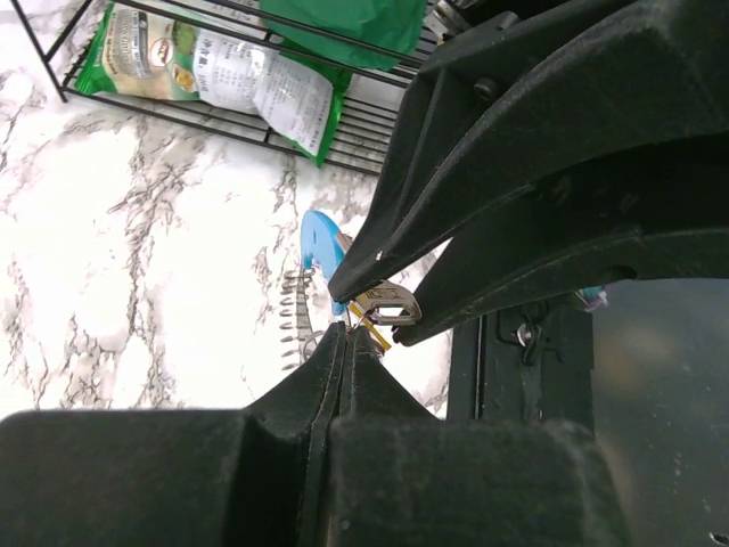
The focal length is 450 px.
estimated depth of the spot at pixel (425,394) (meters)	0.435
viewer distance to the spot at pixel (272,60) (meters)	0.412
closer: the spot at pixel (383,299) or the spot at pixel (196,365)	spot at pixel (383,299)
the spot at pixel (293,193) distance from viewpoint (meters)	0.485
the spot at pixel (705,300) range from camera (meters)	0.547
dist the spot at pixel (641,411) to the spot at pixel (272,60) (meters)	0.520
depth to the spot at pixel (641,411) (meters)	0.475
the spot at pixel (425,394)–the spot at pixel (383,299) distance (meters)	0.309
